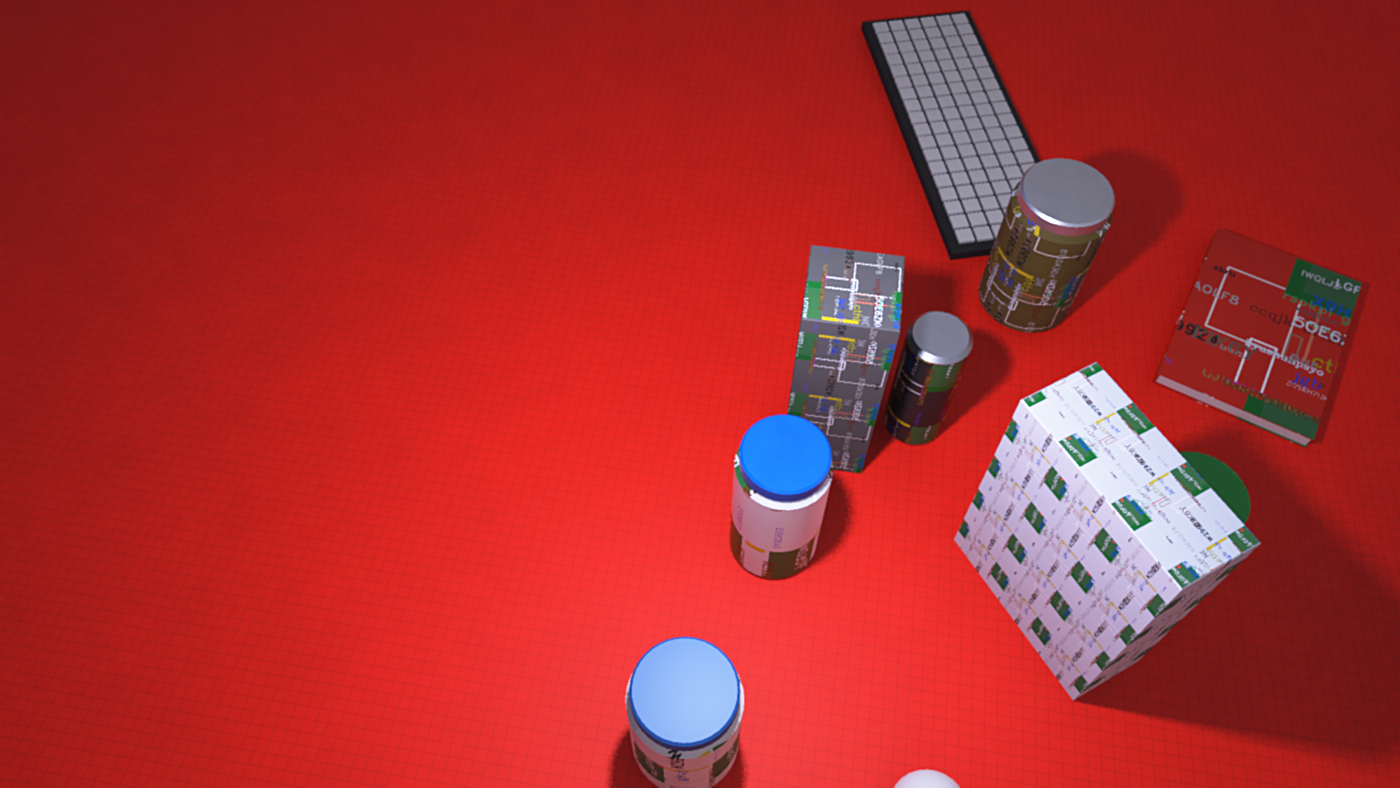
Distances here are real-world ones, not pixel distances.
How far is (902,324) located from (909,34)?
41.0 centimetres

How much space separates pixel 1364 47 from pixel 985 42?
444 millimetres

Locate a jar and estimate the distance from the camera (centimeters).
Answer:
(779, 495), 76.6 centimeters

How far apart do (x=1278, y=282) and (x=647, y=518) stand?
657 millimetres

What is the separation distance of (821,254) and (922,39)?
0.554 meters

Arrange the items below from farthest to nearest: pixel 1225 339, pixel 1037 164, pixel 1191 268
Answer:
1. pixel 1191 268
2. pixel 1225 339
3. pixel 1037 164

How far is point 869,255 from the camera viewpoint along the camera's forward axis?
80.4cm

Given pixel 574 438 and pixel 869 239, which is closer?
pixel 574 438

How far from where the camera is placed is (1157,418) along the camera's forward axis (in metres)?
0.976

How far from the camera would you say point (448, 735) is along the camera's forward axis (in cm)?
81.6

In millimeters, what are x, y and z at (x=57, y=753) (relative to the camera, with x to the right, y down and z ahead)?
(-483, 270, 807)

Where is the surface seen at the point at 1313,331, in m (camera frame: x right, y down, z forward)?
(0.579, -0.059, 1.013)

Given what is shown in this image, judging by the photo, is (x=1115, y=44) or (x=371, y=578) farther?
(x=1115, y=44)

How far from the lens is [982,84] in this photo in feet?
3.924

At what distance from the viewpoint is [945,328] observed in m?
0.863

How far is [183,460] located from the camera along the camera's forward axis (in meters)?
0.944

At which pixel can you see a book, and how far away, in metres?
[1260, 337], 1.009 metres

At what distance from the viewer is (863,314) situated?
774 millimetres

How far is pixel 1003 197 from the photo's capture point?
110.0 centimetres
